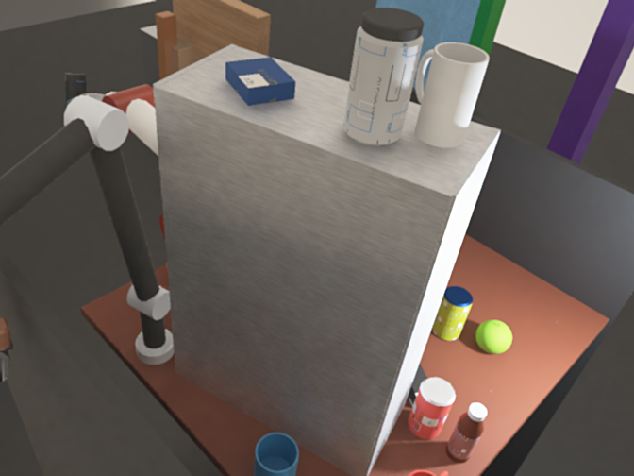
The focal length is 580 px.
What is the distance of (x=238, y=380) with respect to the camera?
111.0 centimetres

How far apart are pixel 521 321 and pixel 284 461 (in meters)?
0.703

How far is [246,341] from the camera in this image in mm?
1027

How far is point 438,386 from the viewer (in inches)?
44.15

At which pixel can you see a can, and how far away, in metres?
(431, 407), 1.100 metres

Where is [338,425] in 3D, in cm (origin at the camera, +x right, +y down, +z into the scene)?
(3.7, 33.0, 102.6)

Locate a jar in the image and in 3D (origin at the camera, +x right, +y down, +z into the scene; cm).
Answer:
(382, 75), at (7.5, -18.8, 67.4)

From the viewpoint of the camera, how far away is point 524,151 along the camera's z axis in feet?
4.818

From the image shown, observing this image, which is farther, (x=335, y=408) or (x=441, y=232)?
(x=335, y=408)

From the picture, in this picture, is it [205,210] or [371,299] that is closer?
[371,299]

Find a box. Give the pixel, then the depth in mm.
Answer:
(259, 80), 789 mm

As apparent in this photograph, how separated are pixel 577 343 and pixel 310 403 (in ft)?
2.442

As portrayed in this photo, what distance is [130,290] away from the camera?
1135mm

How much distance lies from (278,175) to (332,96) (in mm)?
150

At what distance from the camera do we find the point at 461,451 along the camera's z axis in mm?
1113

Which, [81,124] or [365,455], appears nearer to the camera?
[81,124]

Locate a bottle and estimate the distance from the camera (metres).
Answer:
(466,433), 1.079 metres

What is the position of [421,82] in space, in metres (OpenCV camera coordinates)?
(0.140, -0.208, 0.786)

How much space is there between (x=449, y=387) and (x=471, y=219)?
666 mm

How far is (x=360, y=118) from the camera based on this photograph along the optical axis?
716 millimetres

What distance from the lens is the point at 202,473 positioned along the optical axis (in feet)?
6.488
